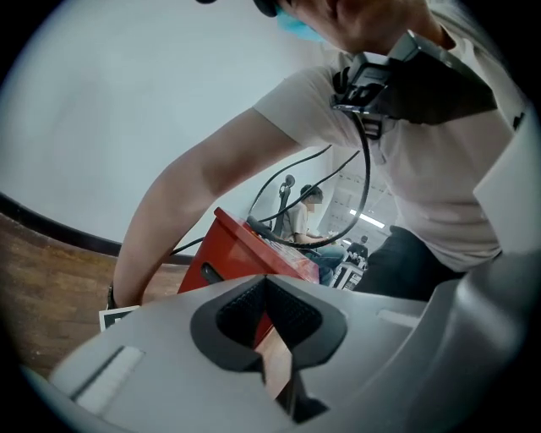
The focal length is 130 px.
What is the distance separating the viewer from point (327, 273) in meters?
0.98

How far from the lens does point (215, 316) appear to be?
0.05 meters

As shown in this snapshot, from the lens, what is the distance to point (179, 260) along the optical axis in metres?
0.82

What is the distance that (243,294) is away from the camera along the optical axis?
75mm

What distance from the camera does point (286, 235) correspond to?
104.1cm

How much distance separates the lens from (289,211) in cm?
109.6

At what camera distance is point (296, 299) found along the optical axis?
7.0cm

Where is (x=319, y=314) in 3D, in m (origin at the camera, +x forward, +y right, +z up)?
(0.054, 0.026, -0.051)

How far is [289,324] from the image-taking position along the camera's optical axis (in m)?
0.07
